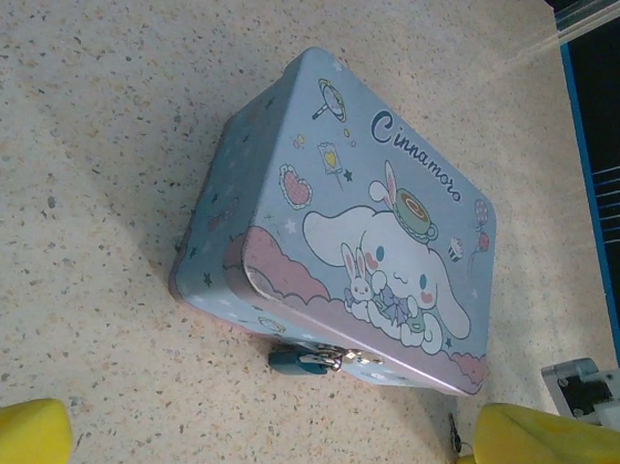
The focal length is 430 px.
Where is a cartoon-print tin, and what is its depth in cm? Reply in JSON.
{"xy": [337, 235], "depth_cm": 19.4}
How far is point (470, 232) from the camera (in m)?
0.261
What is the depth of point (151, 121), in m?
0.232
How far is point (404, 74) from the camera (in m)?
0.386
